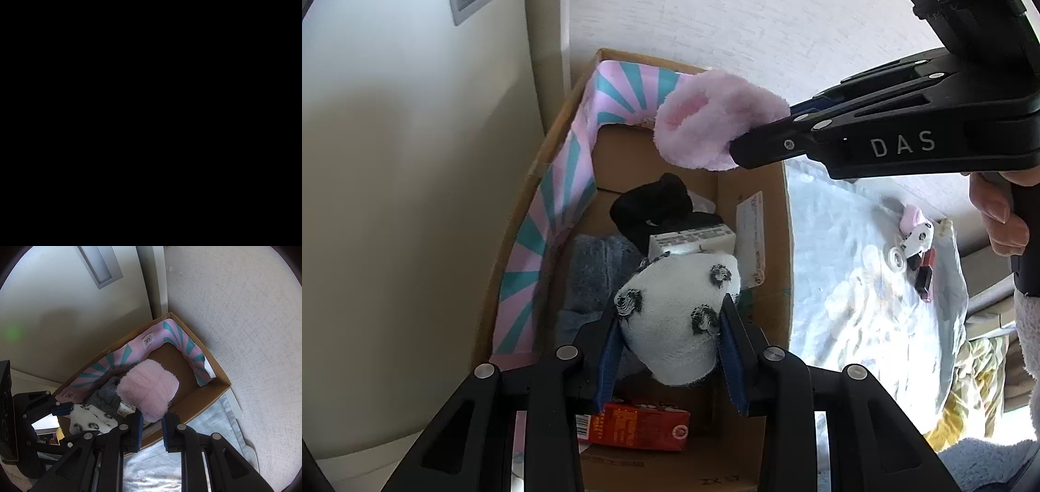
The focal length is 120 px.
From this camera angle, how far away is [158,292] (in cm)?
18.0

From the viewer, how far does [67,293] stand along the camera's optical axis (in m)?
0.103

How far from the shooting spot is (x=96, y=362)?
0.660 ft

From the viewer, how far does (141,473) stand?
0.713 feet

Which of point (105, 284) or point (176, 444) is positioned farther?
point (105, 284)

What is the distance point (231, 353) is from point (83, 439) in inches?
8.84

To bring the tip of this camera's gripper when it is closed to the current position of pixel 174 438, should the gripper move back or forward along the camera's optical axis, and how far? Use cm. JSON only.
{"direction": "back", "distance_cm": 6.0}

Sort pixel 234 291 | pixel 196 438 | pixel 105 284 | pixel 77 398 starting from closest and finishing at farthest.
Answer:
1. pixel 196 438
2. pixel 234 291
3. pixel 105 284
4. pixel 77 398

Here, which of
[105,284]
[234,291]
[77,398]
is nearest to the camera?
[234,291]

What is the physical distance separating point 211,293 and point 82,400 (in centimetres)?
35.0

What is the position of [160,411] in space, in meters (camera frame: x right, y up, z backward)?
(0.009, -0.034, -0.097)

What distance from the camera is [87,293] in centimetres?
12.5

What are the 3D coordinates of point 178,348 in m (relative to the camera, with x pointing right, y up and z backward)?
(0.062, 0.055, -0.253)

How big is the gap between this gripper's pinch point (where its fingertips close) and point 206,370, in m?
0.114

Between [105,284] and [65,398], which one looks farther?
[65,398]

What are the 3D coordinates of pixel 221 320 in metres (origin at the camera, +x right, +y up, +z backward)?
(0.113, 0.083, -0.144)

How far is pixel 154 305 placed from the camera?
0.229m

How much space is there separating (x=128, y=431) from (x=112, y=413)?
152 millimetres

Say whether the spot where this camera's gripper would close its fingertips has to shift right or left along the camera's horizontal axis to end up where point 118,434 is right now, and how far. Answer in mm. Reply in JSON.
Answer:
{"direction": "left", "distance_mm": 22}

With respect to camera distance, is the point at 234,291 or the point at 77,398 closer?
the point at 234,291

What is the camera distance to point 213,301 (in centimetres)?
13.4

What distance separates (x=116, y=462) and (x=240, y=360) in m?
0.207

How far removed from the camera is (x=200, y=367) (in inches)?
7.69

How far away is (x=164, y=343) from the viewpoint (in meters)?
0.265

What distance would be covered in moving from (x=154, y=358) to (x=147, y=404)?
18.1 cm

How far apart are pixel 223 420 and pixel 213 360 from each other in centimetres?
15.7

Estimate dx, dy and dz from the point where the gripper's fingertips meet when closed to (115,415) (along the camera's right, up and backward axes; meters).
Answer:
(-0.069, -0.046, -0.078)
